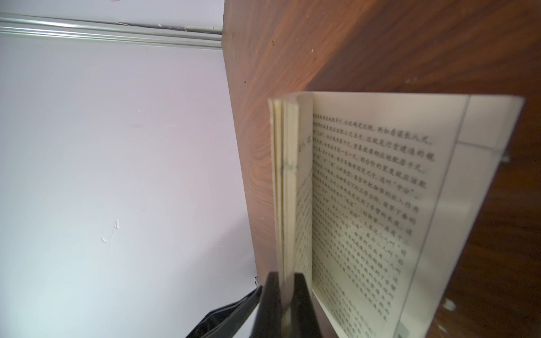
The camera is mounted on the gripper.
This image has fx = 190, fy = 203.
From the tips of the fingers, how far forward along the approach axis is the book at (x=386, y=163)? Looks like 1.1 in.
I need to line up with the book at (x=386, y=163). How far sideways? From here, 2.1 in right.
